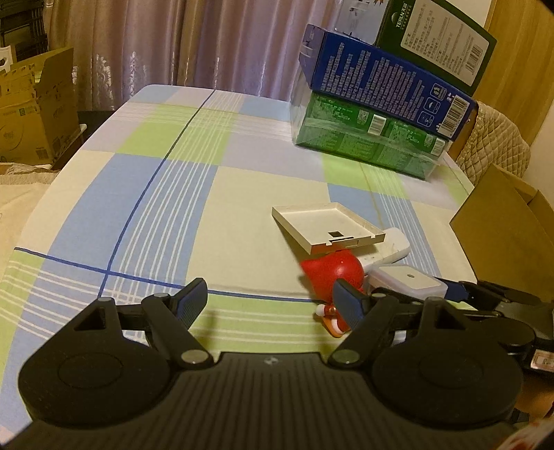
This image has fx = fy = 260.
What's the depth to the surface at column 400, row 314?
about 3.3 inches
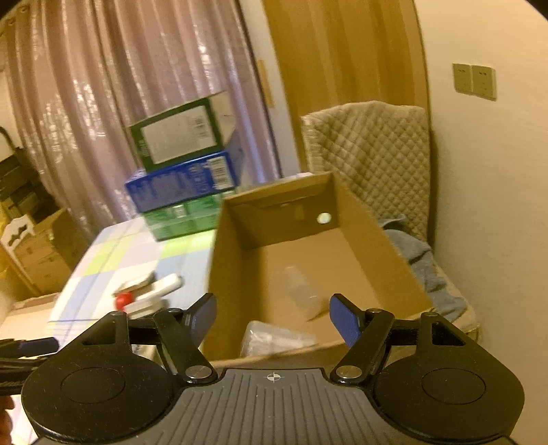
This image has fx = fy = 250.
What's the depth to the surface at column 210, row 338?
about 8.8 inches
